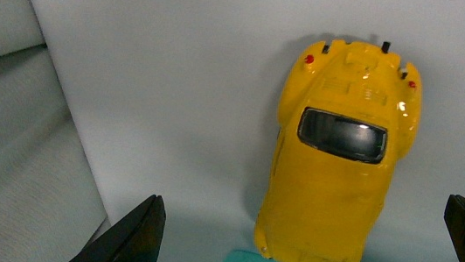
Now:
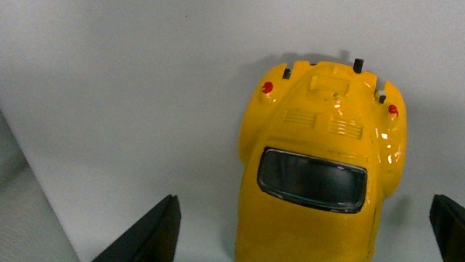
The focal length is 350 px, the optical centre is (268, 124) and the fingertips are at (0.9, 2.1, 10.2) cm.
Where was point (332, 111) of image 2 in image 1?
[363, 82]
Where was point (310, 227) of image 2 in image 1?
[338, 173]
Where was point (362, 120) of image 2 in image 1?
[386, 91]
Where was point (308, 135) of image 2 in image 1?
[342, 99]
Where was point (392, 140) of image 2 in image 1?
[409, 110]
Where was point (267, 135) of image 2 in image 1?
[308, 97]
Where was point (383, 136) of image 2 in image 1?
[401, 105]
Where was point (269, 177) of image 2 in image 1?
[308, 131]
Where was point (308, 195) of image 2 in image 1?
[339, 147]
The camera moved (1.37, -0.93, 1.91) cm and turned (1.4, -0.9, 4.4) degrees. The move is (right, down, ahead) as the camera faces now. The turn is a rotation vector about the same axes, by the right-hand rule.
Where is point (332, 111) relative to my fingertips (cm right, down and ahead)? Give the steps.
Same point in image 1: (363, 82)
Lens distortion: small
Without the rotation = (363, 82) rotated by (-1.4, 0.9, -4.4) degrees = (365, 83)
Shift in x = 365 − 332 = 33 px
Pixels from centre = 365 − 268 = 97 px
Depth = (focal length × move right − pixels from centre × move ahead) ÷ shift = (350 × 1.37 − 97 × 1.91) ÷ 33 = (479.5 − 185.27) ÷ 33 = 294.23 ÷ 33 = 8.9 cm
Right of the camera = (x − centre x) × depth ÷ focal length = (332 − 268) × 8.9 ÷ 350 = 1.6 cm
Down from the camera = (y − centre y) × depth ÷ focal length = (111 − 124) × 8.9 ÷ 350 = -0.3 cm
From the fingertips = (right, down, depth) − fingertips = (1.6, -0.3, 8.9) − (0.9, 2.1, 10.2) = (0.7, -2.4, -1.3) cm
Would closing now pinch that exact spot? no
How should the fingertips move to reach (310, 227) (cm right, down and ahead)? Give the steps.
Same point in image 1: (338, 173)
Lens distortion: small
Without the rotation = (338, 173) rotated by (-1.4, 0.9, -4.4) degrees = (348, 176)
Shift in y = 176 − 227 = -51 px
Pixels from centre = 176 − 124 = 52 px
Depth = (focal length × move down − pixels from centre × move ahead) ÷ shift = (350 × (-0.93) − 52 × 1.91) ÷ (-51) = (-325.5 − 99.32) ÷ (-51) = -424.82 ÷ (-51) = 8.3 cm
Right of the camera = (x − centre x) × depth ÷ focal length = (310 − 268) × 8.3 ÷ 350 = 1.0 cm
Down from the camera = (y − centre y) × depth ÷ focal length = (227 − 124) × 8.3 ÷ 350 = 2.4 cm
From the fingertips = (right, down, depth) − fingertips = (1.0, 2.4, 8.3) − (0.9, 2.1, 10.2) = (0.1, 0.3, -1.9) cm
Would closing now pinch that exact spot? yes
